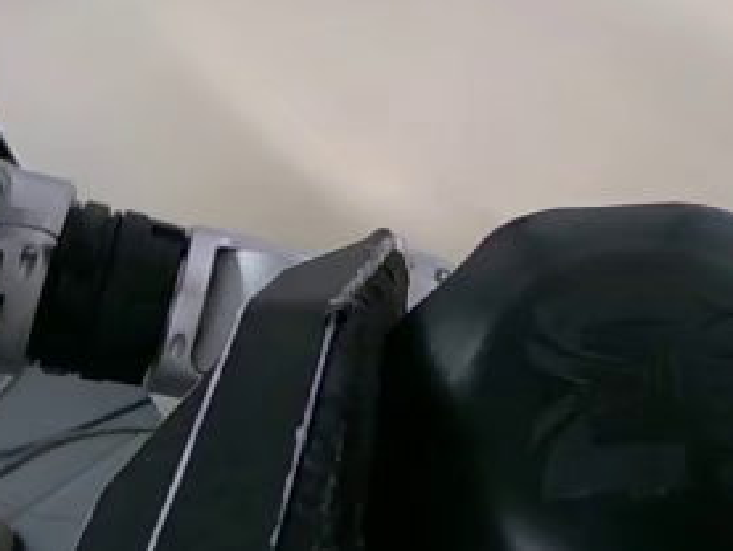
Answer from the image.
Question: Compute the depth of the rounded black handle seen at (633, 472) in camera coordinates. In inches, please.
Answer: Looks like 2.8 in.

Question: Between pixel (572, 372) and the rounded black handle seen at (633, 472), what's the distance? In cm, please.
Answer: Roughly 0.9 cm.

